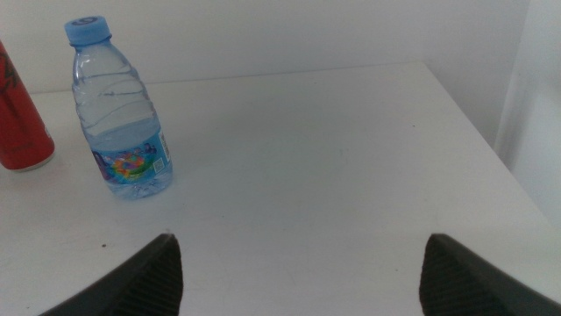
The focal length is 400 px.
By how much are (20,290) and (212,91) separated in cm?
36.0

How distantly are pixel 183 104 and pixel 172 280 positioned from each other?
470 millimetres

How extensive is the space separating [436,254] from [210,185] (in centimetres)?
30.6

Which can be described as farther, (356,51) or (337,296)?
(356,51)

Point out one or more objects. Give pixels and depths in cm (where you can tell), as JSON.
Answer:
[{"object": "can", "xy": [22, 124], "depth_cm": 42.1}, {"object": "water bottle", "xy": [118, 118]}]

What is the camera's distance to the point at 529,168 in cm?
60.1

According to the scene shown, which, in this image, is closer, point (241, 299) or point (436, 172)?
point (241, 299)

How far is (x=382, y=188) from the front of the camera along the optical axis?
372 millimetres

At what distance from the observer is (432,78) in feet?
1.86

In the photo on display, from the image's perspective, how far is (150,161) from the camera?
36.5 centimetres

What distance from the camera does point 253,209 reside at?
36.0 cm

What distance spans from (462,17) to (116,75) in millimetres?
493

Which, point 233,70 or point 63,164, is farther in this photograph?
point 233,70

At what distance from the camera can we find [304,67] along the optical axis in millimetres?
614

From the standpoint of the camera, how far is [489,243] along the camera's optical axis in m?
0.31

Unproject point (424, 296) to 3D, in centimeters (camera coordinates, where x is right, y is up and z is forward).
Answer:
(4.4, -4.0, 11.6)

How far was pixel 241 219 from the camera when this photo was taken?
35.1cm

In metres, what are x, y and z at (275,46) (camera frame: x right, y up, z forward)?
(0.001, 0.170, 0.593)
